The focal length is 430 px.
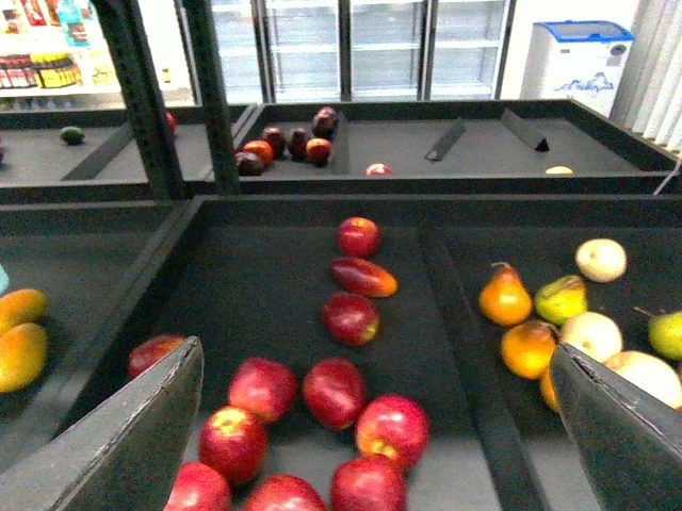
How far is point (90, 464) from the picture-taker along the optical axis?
0.06 meters

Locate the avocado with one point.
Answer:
[71, 135]

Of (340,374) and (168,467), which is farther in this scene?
(340,374)

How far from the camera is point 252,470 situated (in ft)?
1.53

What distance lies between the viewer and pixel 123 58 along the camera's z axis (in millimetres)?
799

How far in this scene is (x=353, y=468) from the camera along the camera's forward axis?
0.43 metres

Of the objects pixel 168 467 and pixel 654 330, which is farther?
pixel 654 330

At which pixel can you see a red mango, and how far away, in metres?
[362,276], 0.760 metres

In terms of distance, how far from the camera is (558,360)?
9.7cm

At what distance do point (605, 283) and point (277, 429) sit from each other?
648 mm

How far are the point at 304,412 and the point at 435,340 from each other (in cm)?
24.2

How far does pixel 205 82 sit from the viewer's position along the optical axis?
0.86 metres

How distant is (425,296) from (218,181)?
537 millimetres

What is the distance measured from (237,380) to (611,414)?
0.51m

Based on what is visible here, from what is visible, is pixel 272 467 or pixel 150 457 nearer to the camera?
pixel 150 457

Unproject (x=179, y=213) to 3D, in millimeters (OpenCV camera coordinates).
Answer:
(-352, -102, 919)

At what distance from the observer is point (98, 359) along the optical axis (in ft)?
1.84

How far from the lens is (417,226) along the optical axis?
95.7cm

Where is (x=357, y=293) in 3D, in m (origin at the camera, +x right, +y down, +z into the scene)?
(0.029, 0.059, 0.767)
